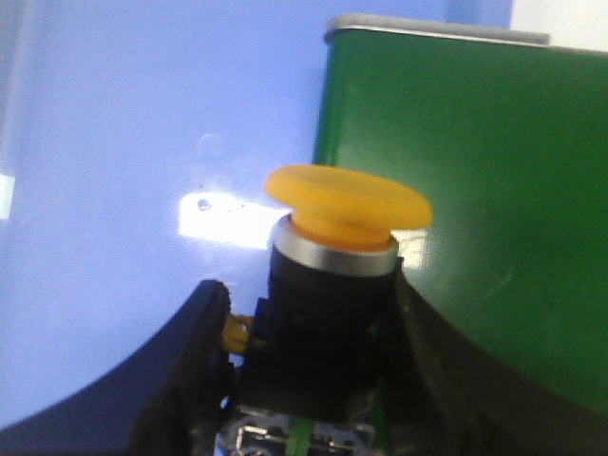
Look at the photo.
Prompt: The button @ (329, 285) is less than 0.07 meters from camera, true?
Response: no

Prompt: need distance the button @ (329, 285) to the green conveyor belt @ (475, 152)
No need to be exact.
Response: 0.10 meters

Prompt: I wonder if the green conveyor belt @ (475, 152) is further away from the camera than the spot at pixel (134, 377).
Response: yes

Prompt: How much further away from here is the spot at pixel (107, 266) than the spot at pixel (130, 363)? No need to be exact.
Response: 0.16 meters

Prompt: Tell me by how much the spot at pixel (142, 190) is farther from the camera than the spot at pixel (334, 142). No need to be exact.
Response: 0.06 meters

Prompt: how about the spot at pixel (99, 149), is it farther than 0.12 meters from the camera
Response: yes

Prompt: Estimate the real-world distance between the spot at pixel (105, 212) and the spot at pixel (142, 190). No need to be exact.
Response: 0.02 meters

